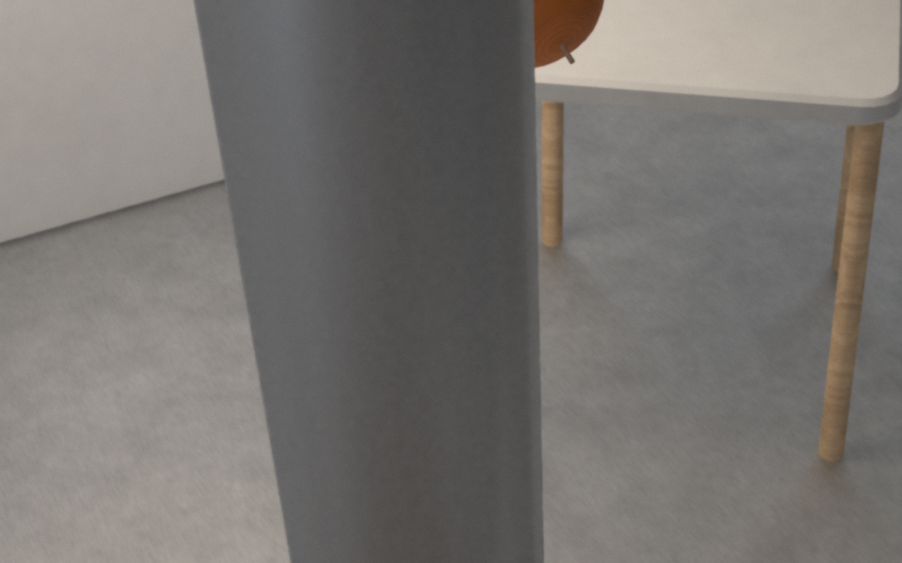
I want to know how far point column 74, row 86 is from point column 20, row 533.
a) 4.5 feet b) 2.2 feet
b) 2.2 feet
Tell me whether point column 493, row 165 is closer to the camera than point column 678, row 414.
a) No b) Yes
b) Yes
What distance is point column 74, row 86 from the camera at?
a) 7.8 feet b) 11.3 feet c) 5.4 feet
a) 7.8 feet
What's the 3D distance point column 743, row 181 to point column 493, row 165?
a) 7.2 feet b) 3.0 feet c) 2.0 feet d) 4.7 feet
a) 7.2 feet
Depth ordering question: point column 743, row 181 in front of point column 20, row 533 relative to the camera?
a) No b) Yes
a) No
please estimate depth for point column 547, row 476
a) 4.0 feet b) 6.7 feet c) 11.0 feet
b) 6.7 feet
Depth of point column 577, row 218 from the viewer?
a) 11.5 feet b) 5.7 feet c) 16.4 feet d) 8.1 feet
d) 8.1 feet
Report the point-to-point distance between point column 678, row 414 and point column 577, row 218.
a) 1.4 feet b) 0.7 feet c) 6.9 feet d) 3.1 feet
a) 1.4 feet
